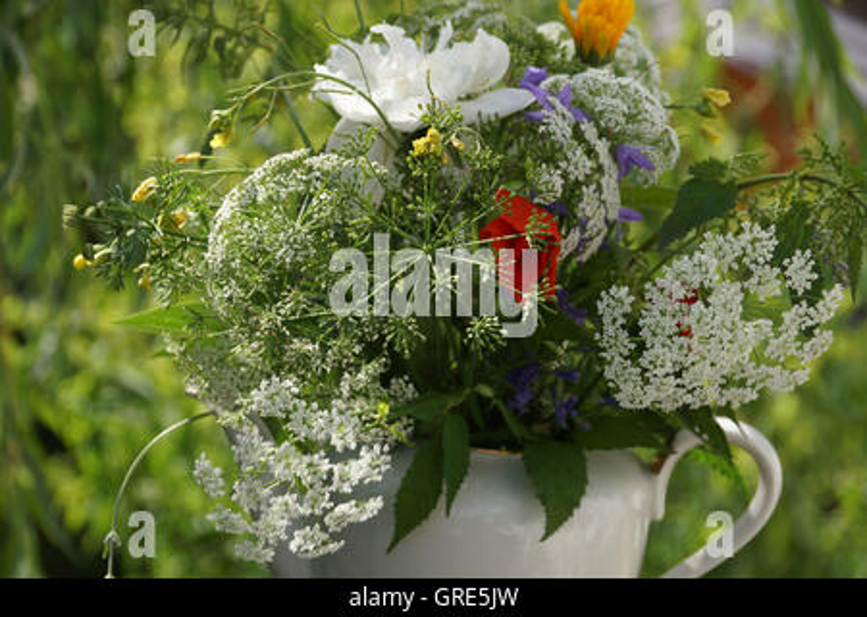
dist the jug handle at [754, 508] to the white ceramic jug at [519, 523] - 122 mm
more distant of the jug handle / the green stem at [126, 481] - The jug handle
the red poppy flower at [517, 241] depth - 493 mm
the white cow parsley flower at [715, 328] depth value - 484 mm
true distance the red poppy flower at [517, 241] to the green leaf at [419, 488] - 100 mm
